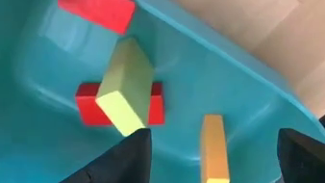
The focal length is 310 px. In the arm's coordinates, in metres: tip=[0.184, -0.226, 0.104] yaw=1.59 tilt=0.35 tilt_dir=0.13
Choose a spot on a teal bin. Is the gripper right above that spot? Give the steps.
Teal bin: pixel (17, 58)
Where the gripper would land: (194, 23)
Offset right in the picture ≈ -0.119 m
Offset up in the picture ≈ -0.033 m
Picture right, in the arm's axes = (cos(yaw), sin(yaw)) = (cos(1.59), sin(1.59)) = (-0.019, 1.000)
Picture up, in the arm's axes = (-sin(yaw), cos(yaw)) = (-1.000, -0.019)
Move = offset right × picture right + offset up × picture up = -0.119 × (-0.019, 1.000) + (-0.033) × (-1.000, -0.019) = (0.035, -0.118) m
Goal = tip + move = (0.184, -0.226) + (0.035, -0.118) = (0.219, -0.344) m
Distance to move = √(0.035² + (-0.118)²) = 0.123 m
Lined up (within 0.02 m)? 0.123 ≥ 0.02, so no
